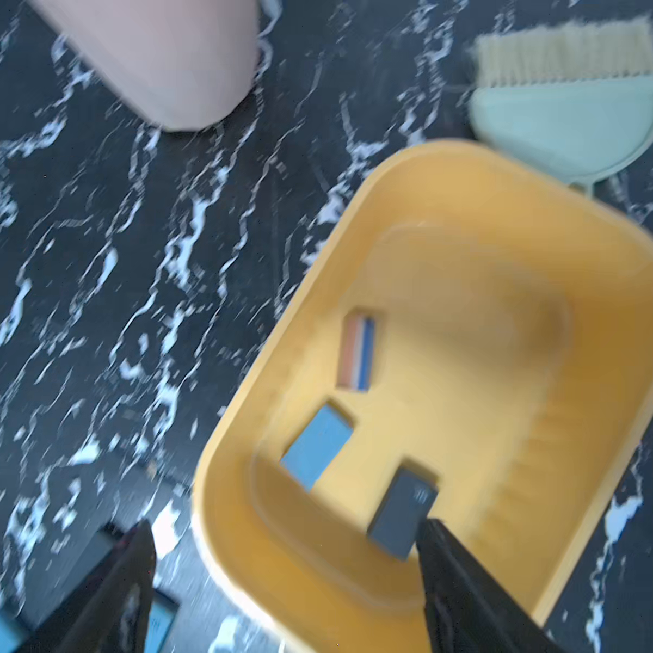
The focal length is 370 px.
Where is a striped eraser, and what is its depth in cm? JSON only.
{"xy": [360, 327], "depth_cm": 23.0}
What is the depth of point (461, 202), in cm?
21.9
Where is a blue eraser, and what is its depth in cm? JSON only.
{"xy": [316, 447], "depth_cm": 22.8}
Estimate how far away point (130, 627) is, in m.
0.077
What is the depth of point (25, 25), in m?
0.317
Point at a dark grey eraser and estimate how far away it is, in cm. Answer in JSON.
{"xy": [411, 495], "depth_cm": 21.8}
